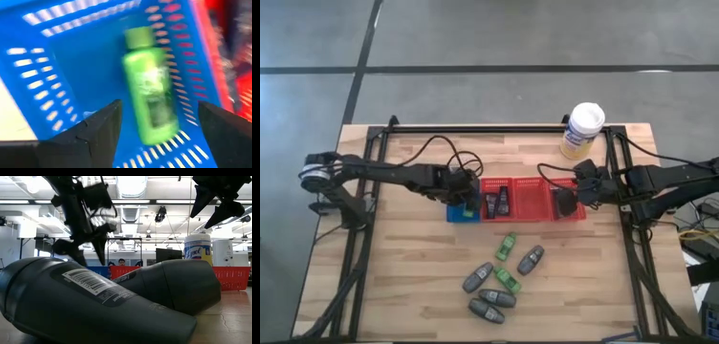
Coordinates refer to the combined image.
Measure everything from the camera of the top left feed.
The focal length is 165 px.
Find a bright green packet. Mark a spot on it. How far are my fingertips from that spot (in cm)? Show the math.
Where the fingertips would meet: pixel (161, 107), depth ≈ 11.0 cm
Bright green packet: pixel (149, 102), depth ≈ 13.0 cm
Forward = object depth - fingertip depth = 13.0 - 11.0 = 2.0 cm
Right of the fingertips ≈ -0.7 cm
Down from the fingertips ≈ 0.0 cm
Straight-line distance = √(forward² + right² + down²) = √(2.0² + (-0.7)² + 0.0²) = 2.1 cm
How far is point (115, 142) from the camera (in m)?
0.090
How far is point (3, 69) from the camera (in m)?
0.075
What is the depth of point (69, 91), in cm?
13.3
